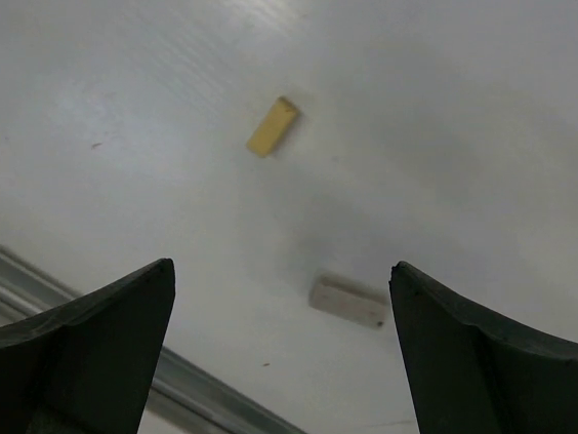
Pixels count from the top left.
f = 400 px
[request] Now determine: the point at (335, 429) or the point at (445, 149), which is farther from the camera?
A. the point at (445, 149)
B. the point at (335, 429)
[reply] B
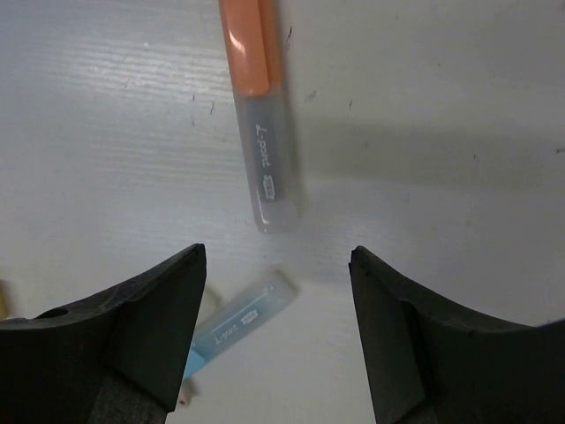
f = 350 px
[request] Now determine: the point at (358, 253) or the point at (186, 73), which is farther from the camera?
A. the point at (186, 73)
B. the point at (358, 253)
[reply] A
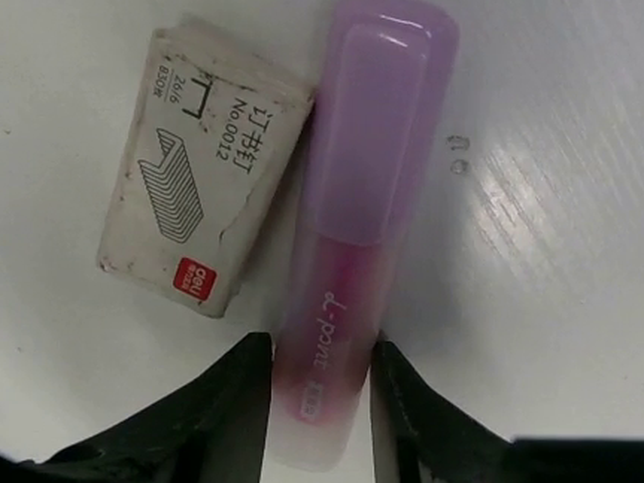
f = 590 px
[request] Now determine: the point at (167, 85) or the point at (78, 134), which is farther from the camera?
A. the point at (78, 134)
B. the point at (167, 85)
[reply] A
